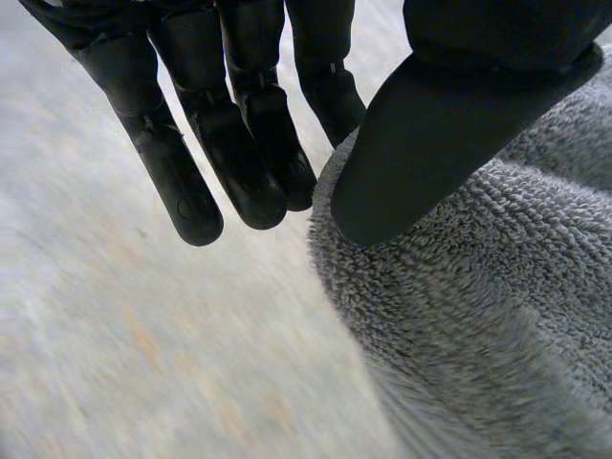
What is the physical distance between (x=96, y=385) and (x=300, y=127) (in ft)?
1.715

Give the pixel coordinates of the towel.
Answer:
(497,316)

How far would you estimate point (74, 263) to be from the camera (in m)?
0.570

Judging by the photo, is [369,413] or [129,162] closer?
[369,413]

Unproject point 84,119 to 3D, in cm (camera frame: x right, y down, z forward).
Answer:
(-39.9, -20.4, 66.8)

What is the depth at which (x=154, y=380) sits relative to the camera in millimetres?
514

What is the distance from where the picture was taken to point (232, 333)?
1.776ft

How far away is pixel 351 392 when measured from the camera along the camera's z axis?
517 mm

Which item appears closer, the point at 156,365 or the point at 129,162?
the point at 156,365

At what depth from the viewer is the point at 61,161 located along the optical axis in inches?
24.99

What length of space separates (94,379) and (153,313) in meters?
0.114

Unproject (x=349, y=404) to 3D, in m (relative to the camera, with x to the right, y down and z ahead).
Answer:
(0.058, 0.236, 0.512)

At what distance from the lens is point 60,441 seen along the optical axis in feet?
1.582

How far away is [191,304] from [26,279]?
253 mm

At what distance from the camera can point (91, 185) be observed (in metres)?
0.621

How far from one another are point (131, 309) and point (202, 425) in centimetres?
19.3

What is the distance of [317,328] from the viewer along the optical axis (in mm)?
549

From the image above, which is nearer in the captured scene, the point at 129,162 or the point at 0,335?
the point at 0,335
